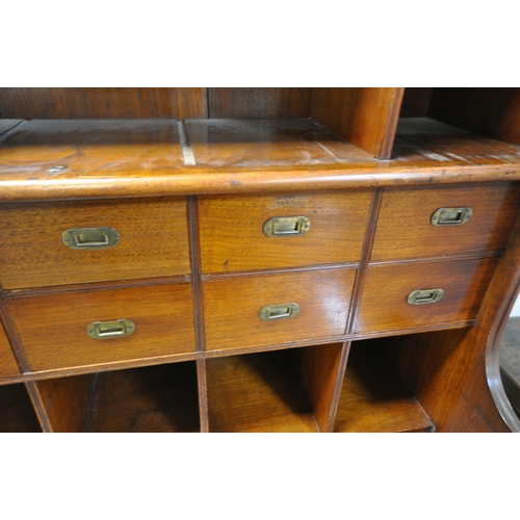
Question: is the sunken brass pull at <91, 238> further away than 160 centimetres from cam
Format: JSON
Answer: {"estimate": false}

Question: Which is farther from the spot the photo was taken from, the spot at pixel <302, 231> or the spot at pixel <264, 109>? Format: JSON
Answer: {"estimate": "spot at pixel <264, 109>"}

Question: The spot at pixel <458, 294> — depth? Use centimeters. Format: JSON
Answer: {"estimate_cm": 99.2}

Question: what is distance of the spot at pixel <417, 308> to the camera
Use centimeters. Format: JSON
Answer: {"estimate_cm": 98.8}

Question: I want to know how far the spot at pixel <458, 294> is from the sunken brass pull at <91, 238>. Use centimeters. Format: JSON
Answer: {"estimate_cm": 66.2}

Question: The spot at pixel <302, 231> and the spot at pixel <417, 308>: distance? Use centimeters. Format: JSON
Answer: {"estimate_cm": 30.3}

